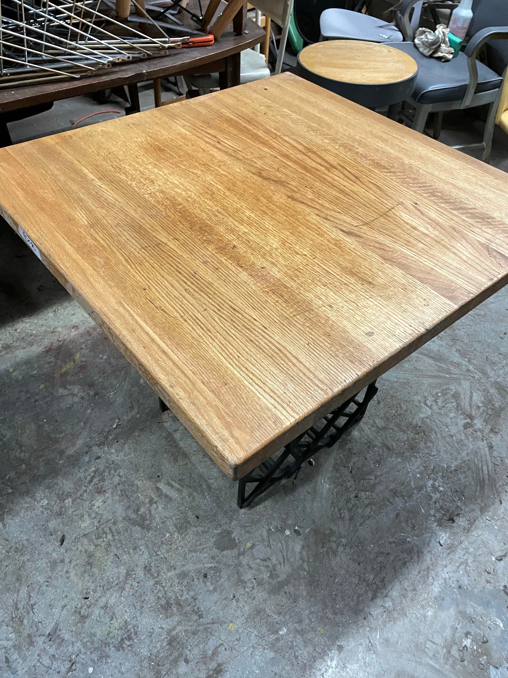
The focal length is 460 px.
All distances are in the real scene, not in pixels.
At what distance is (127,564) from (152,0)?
233cm

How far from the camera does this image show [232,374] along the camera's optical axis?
669 millimetres

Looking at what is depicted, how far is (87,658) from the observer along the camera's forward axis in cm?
110

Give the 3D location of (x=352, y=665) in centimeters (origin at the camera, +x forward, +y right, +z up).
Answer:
(112, 24, -79)

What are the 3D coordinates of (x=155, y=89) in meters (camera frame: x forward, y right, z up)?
(2.46, -0.52, 1.33)

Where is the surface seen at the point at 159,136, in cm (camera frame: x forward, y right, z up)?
(116, -24, 51)

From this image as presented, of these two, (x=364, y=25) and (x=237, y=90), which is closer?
(x=237, y=90)

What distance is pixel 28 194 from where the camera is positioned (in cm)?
95

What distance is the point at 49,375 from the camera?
1.64m

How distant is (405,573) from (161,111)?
143 centimetres

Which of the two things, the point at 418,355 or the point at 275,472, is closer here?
the point at 275,472

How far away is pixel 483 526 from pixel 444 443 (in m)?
0.28

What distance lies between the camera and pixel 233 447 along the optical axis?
59 cm

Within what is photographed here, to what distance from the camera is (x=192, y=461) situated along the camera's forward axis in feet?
4.80

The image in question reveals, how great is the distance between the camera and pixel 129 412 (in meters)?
1.56

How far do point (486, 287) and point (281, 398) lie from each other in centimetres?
46

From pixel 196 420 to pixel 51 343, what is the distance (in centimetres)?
132

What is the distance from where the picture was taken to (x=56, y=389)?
1.61m

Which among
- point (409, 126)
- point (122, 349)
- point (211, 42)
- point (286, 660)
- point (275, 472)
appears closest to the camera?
point (122, 349)

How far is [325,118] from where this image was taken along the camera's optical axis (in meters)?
1.28

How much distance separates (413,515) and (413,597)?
0.22m

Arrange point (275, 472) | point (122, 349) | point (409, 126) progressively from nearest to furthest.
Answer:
point (122, 349), point (275, 472), point (409, 126)
